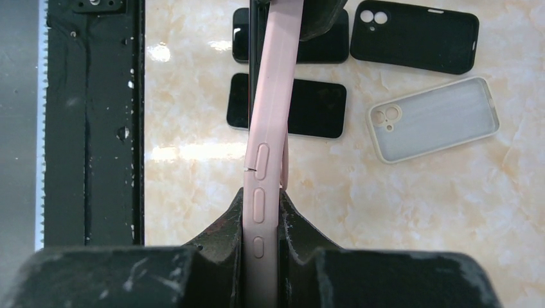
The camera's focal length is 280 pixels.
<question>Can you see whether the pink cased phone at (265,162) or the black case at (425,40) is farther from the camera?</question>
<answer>black case</answer>
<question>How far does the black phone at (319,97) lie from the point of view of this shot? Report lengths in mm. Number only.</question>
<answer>346</answer>
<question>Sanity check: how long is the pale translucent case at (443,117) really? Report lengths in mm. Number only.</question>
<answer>160</answer>
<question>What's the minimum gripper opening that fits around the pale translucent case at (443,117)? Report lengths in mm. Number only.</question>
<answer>75</answer>
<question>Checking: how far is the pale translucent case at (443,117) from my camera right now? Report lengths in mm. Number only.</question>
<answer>344</answer>
